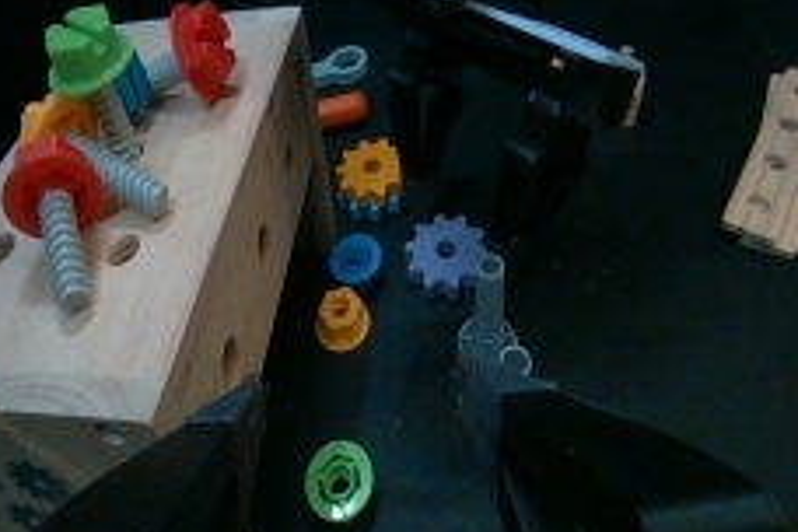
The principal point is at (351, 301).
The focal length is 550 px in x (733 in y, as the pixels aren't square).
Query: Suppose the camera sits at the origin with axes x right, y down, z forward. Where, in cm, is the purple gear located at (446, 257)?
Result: (6.3, -2.2, 36.5)
